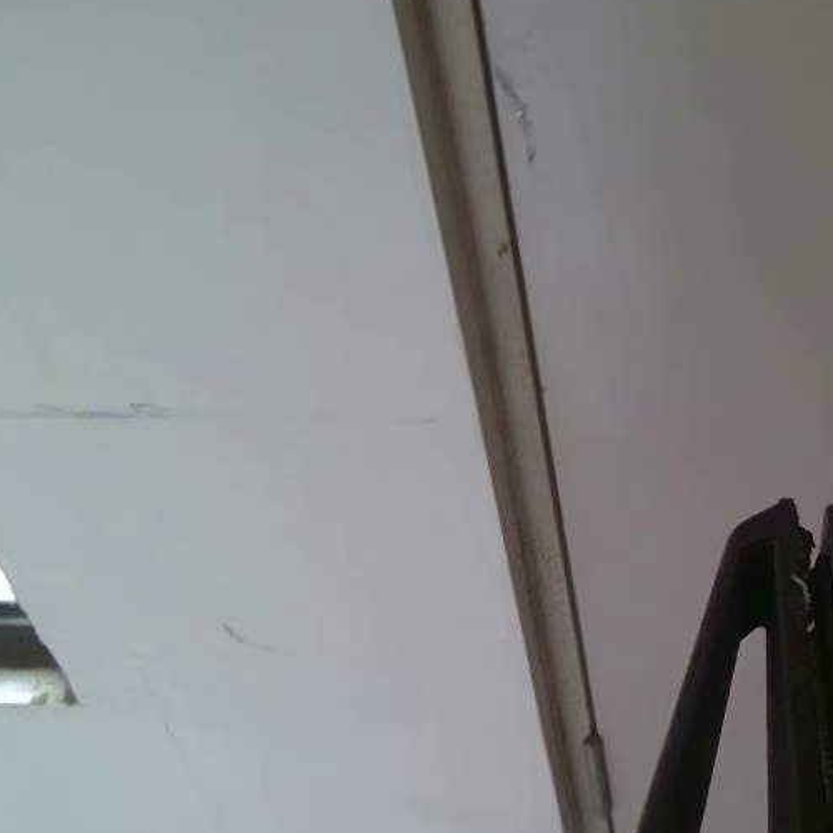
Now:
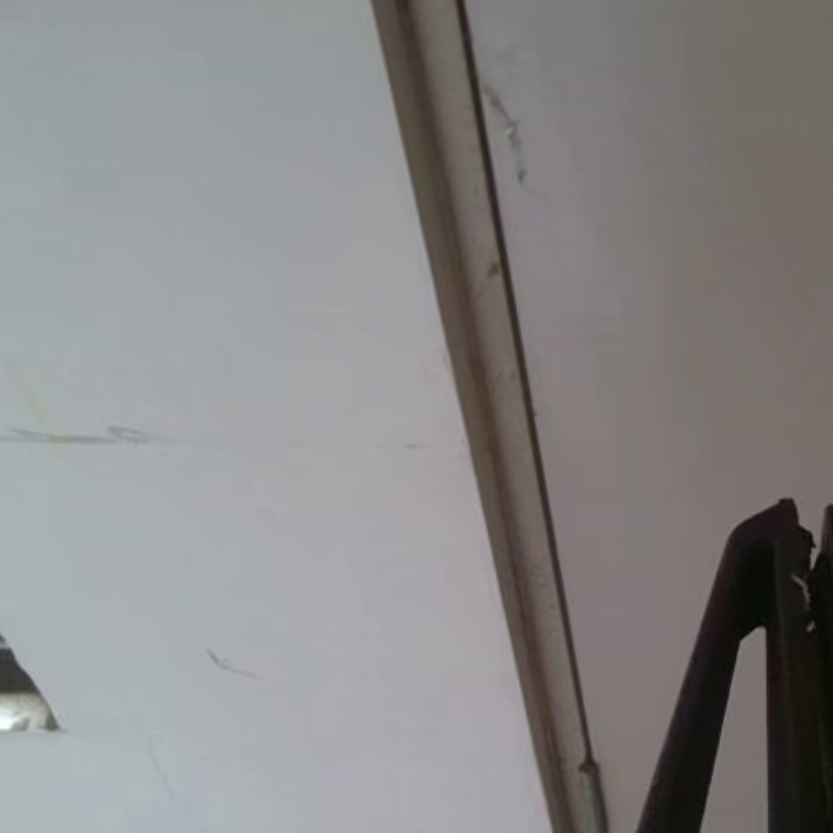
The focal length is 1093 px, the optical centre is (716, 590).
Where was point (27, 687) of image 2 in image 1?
[47, 662]
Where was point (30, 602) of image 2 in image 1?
[50, 575]
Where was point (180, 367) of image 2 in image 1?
[200, 344]
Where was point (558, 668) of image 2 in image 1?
[564, 642]
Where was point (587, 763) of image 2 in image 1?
[592, 737]
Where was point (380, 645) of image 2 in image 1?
[391, 618]
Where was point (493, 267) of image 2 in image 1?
[503, 246]
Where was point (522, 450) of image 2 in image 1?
[529, 426]
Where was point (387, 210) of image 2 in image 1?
[401, 190]
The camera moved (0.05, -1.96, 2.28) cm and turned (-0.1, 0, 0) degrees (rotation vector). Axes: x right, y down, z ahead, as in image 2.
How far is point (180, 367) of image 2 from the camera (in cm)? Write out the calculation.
Match in image 1: (200, 344)
Lens distortion: small
With the camera's turn undone = (200, 344) rotated by (0.1, 0, 0) degrees = (200, 342)
Shift in y = 342 − 367 = -25 px
Pixels from centre = 342 − 590 = -248 px
Depth = (focal length × move down − pixels from centre × move ahead) / shift = (1093 × (-1.96) − (-248) × 2.28) / (-25) = (-2142.28 − (-565.44)) / (-25) = -1576.84 / (-25) = 63.1 cm
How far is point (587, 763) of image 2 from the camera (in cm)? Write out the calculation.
Match in image 1: (592, 737)
Lens distortion: small
With the camera's turn undone = (592, 737) rotated by (0.1, 0, 0) degrees = (592, 735)
Shift in y = 735 − 763 = -28 px
Pixels from centre = 735 − 590 = 145 px
Depth = (focal length × move down − pixels from centre × move ahead) / shift = (1093 × (-1.96) − 145 × 2.28) / (-28) = (-2142.28 − 330.6) / (-28) = -2472.88 / (-28) = 88.3 cm
